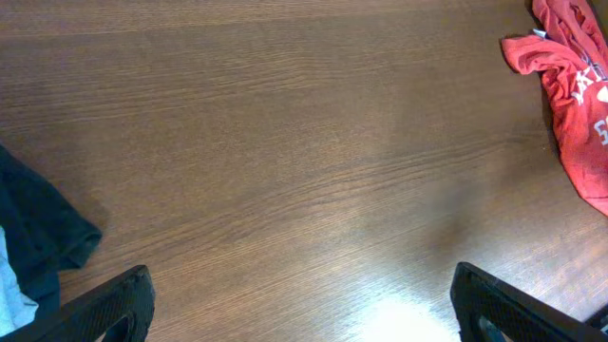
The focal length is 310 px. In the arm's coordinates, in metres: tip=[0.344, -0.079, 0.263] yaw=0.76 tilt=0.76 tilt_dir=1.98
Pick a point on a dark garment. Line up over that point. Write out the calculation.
Dark garment: at (53, 237)
Where the gripper would land: (228, 256)
Gap right in the picture ≈ -0.159 m
Gap up in the picture ≈ 0.016 m
Picture right, in the arm's axes = (cos(yaw), sin(yaw)) = (cos(0.76), sin(0.76)) = (0.725, 0.689)
Picture up, in the arm's axes = (-sin(yaw), cos(yaw)) = (-0.689, 0.725)
Move = gap right * picture right + gap up * picture up = -0.159 * (0.725, 0.689) + 0.016 * (-0.689, 0.725) = (-0.126, -0.098) m
Target = tip + move = (0.344, -0.079) + (-0.126, -0.098) = (0.218, -0.177) m
Length of the move = sqrt((-0.126)^2 + (-0.098)^2) = 0.160 m
Lined up before moving (within 0.02 m)? 0.160 >= 0.02, so no
